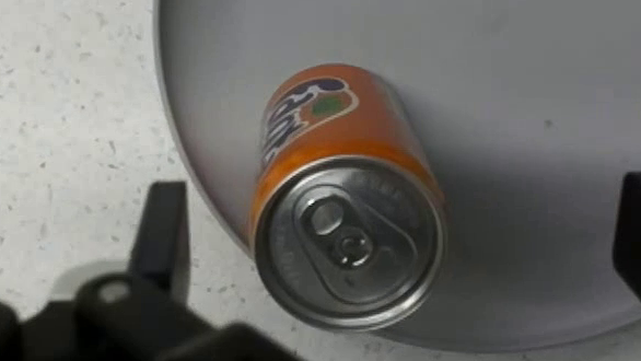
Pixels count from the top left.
Input: Which sits further from the lens, pixel x=341, y=224 or pixel x=363, y=45?
Output: pixel x=363, y=45
Input: What's the camera depth reading for pixel x=164, y=186 in m? Digits only.
Output: 0.150
Input: pixel x=498, y=301 further than 0.5 m from cam
Write 1 for yes and 0 for no.
Output: 0
Input: From where the camera sits, does pixel x=407, y=184 lie nearer than pixel x=301, y=19? Write 1 for yes and 0 for no.
Output: 1
Input: Length of the straight line joining pixel x=407, y=184 and pixel x=164, y=186 in m? Digits only.
Output: 0.088
Input: Give an estimate of the distance between pixel x=363, y=45 and pixel x=341, y=224. In m, please. Digits only.
Output: 0.106
Input: Camera-to-pixel x=362, y=259 range in m? Digits only.
Output: 0.227
Input: Between pixel x=498, y=301 and pixel x=301, y=19, how far is it in m? Digits only.
Output: 0.144
